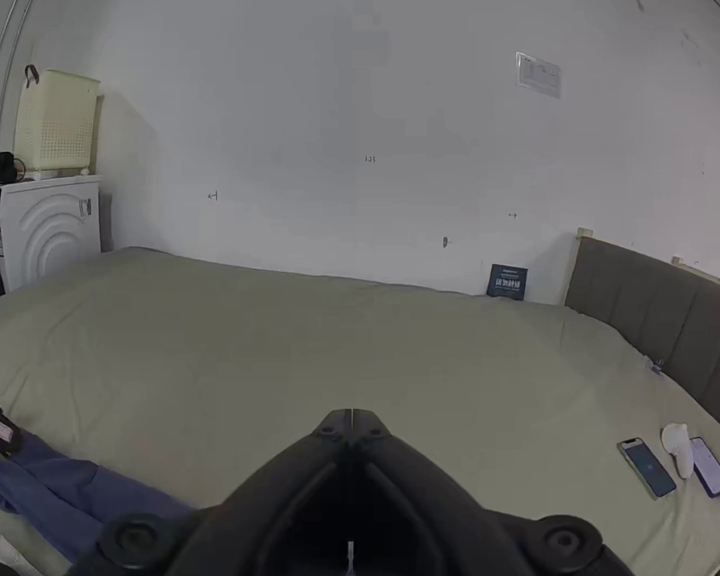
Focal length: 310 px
Find the depth of the point at [141, 119]. A rough figure will do. Answer: 42 in
How far is the point at [186, 336] to the point at [536, 207]? A rough figure will do. Answer: 52 in
Relative to the camera, is the point at [529, 207] nearer than the point at [264, 426]? Answer: no
For my depth test, please say which of the point at [536, 207] and the point at [186, 336] is the farther object. Answer: the point at [536, 207]
What's the additional depth of the point at [405, 123] compared with the point at [255, 432]? A rough figure will do. Answer: 26 in
How distant is the point at [141, 119] from the point at [405, 123]? A rough figure will do. Answer: 47 in
How long would a straight line from the point at [529, 207] to the point at [264, 426] be? A rough figure will do. Answer: 49 in
